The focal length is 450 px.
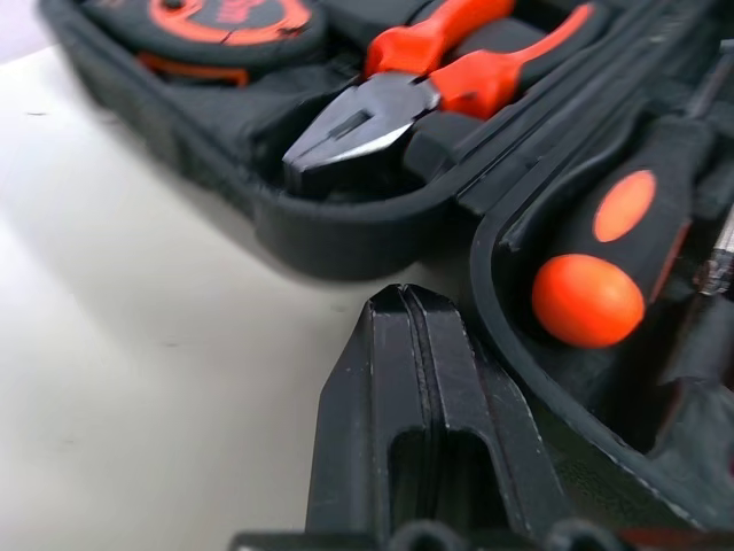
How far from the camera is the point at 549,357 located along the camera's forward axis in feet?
0.29

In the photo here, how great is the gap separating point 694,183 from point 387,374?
0.308 feet

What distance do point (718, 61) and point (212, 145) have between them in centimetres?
15.4

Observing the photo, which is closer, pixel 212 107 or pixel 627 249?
pixel 627 249

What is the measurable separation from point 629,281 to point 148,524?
9.8 cm

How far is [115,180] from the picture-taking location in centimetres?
12.8

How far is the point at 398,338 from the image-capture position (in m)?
0.07

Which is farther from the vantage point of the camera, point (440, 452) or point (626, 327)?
point (626, 327)

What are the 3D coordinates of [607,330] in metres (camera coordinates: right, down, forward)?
(0.044, 0.009, 0.083)

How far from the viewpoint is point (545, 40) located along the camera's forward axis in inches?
5.19

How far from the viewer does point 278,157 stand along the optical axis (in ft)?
0.35

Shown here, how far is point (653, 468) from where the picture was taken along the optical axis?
0.207 feet

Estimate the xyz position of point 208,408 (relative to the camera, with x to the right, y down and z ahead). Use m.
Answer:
(-0.032, 0.027, 0.093)

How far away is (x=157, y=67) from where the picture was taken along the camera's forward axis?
0.12m

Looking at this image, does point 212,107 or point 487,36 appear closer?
point 212,107

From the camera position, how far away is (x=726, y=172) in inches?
4.40

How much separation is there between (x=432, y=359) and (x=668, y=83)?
0.395 feet

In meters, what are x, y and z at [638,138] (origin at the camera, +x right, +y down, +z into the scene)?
(0.070, -0.036, 0.115)

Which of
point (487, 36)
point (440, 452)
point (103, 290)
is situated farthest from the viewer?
point (487, 36)

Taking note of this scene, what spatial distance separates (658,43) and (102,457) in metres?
0.18

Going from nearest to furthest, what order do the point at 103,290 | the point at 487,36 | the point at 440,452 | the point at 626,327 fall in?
the point at 440,452, the point at 626,327, the point at 103,290, the point at 487,36

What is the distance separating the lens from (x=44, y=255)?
11.1cm

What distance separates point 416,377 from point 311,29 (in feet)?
0.37
